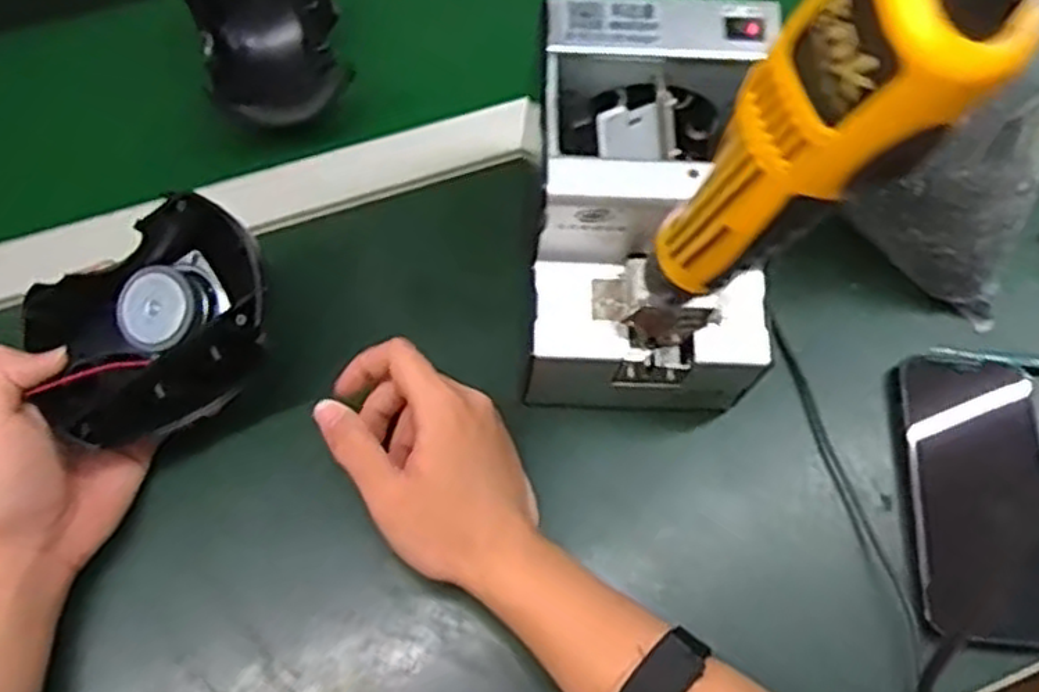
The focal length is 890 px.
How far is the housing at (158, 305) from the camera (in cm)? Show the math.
Opposite edges: (167, 195), (167, 434)
Real size ≈ 11.6 cm
Size in the image = 434 - 195 = 239 px
Depth = focal length · real size / size in the image = 890 · 11.6 / 239 = 43.2 cm
